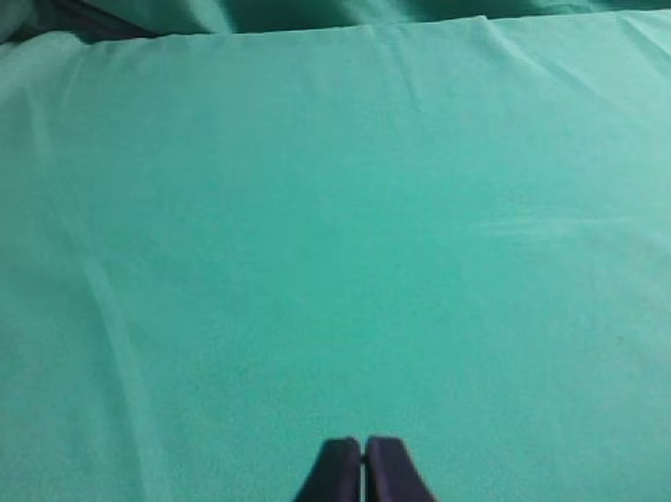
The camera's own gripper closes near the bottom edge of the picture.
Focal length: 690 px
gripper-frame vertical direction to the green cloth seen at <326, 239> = down
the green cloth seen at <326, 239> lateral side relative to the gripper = left
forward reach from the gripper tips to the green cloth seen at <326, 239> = 27.4 cm
